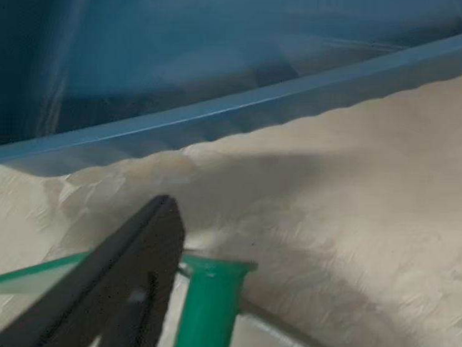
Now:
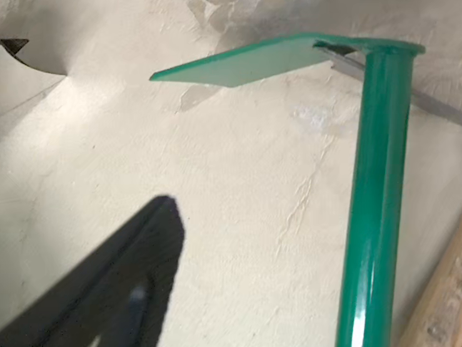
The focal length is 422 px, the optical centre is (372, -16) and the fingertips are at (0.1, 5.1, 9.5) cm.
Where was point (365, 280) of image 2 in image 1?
out of view
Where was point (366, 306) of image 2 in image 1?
out of view
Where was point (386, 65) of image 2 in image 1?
[206, 291]
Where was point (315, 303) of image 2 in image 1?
out of view
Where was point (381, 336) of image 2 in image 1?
out of view
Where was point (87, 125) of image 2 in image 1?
out of view
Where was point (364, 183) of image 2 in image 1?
out of view
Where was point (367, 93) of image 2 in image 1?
[183, 324]
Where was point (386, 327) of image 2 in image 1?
out of view
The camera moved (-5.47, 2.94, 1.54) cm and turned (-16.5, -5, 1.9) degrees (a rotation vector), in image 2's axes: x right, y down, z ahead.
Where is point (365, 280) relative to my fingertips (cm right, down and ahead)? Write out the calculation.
Same point in image 1: out of view, so can't triangulate
Depth by eye: about 17.2 cm
Right of the camera: about -0.3 cm
Down from the camera: about 11.2 cm
From the fingertips = (right, down, depth) - fingertips = (-0.3, 11.2, 17.2) - (0.1, 5.1, 9.5) = (-0.4, 6.1, 7.7) cm
Is that point where the fingertips would close? no
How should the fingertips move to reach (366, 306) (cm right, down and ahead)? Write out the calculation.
Same point in image 1: out of view, so can't triangulate
Depth by eye: about 16.9 cm
Right of the camera: about -0.2 cm
Down from the camera: about 12.0 cm
From the fingertips = (right, down, depth) - fingertips = (-0.2, 12.0, 16.9) - (0.1, 5.1, 9.5) = (-0.3, 6.9, 7.4) cm
Is that point where the fingertips would close? no
